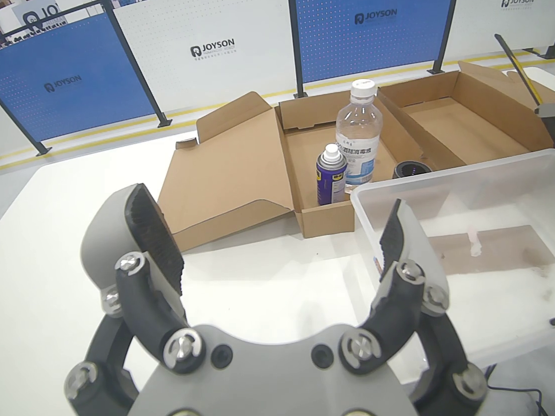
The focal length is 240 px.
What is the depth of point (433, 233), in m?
0.344
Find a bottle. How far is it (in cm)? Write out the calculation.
Location: (360, 120)
Edges: (336, 131), (378, 140)
Size in pixels = √((378 − 336)² + (140 − 131)²) = 43 px
Real size ≈ 5.9 cm
Distance from the camera = focal length × real size ÷ size in pixels = 240 × 5.9 ÷ 43 = 32.9 cm
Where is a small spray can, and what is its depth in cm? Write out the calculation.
Location: (331, 162)
Edges: (316, 174), (345, 174)
Size in pixels = 345 − 316 = 29 px
Real size ≈ 4.0 cm
Distance from the camera = focal length × real size ÷ size in pixels = 240 × 4.0 ÷ 29 = 33.1 cm
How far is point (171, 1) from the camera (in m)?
1.872
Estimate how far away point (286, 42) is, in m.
2.175
